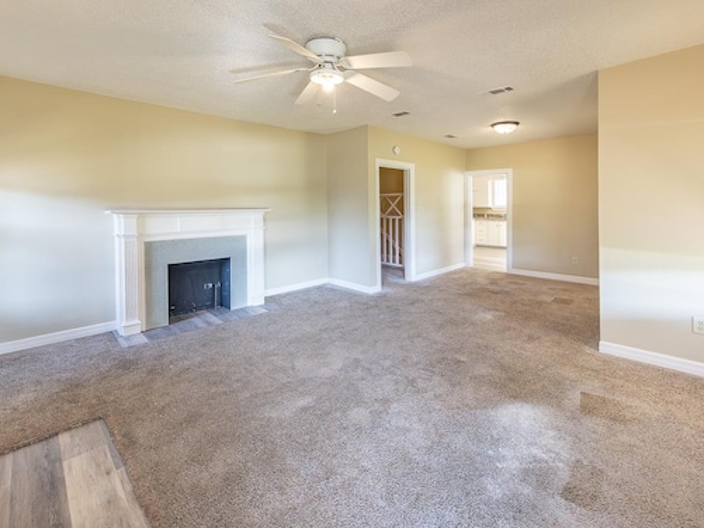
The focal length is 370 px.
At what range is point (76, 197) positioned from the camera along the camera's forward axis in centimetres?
376

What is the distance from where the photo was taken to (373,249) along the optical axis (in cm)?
554

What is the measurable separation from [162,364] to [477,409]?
258 centimetres

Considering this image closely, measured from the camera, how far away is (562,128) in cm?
554

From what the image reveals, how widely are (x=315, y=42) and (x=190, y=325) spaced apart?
3234 mm

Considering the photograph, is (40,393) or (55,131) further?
(55,131)

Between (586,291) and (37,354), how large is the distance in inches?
270

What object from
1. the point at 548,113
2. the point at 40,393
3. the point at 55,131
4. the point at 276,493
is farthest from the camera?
the point at 548,113

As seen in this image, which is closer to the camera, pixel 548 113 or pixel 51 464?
pixel 51 464

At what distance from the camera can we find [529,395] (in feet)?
8.34

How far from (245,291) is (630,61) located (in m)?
4.69

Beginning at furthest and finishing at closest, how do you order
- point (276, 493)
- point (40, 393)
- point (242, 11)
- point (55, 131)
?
1. point (55, 131)
2. point (40, 393)
3. point (242, 11)
4. point (276, 493)

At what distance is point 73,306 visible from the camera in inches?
150

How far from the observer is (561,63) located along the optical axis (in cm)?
308

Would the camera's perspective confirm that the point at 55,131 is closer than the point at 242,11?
No

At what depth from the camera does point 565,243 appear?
6384 mm

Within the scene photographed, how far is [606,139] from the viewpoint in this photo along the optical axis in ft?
10.3

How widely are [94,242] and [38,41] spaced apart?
1.89 meters

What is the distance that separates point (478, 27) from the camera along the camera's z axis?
2476 millimetres

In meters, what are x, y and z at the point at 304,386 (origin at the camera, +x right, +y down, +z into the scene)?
(-0.35, 0.92, 2.73)

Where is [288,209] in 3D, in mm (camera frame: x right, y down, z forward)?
(-966, -831, 5642)

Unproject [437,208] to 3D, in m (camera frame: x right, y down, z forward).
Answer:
(1.63, -1.05, 6.89)

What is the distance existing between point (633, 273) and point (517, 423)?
1.88 m
